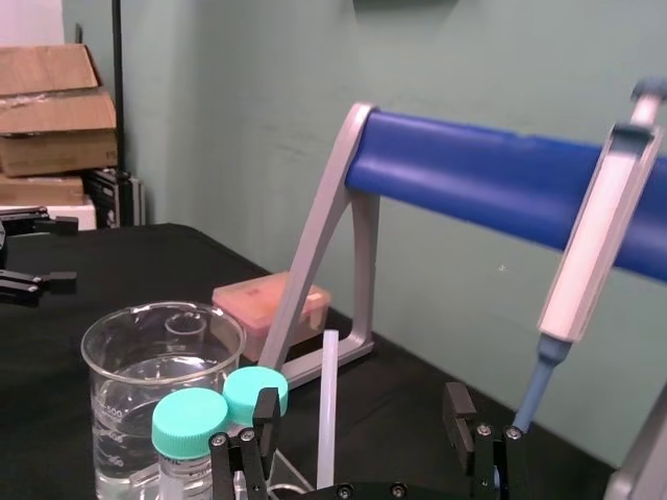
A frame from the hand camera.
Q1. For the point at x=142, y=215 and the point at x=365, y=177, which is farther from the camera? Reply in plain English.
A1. Looks like the point at x=142, y=215.

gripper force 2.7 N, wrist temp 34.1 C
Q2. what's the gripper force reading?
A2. 2.7 N

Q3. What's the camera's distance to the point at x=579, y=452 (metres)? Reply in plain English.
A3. 0.375 m from the camera.

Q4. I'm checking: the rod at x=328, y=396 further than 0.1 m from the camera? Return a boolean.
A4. True

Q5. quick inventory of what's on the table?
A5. Glass beaker, teal-capped vials, pipette on a stand, pinkish plastic box, pale stick

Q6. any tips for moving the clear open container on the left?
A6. It's glass, so grip it gently, keep it upright and move it slowly.

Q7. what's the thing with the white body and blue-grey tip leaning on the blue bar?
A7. It looks like a lab pipette resting on its stand.

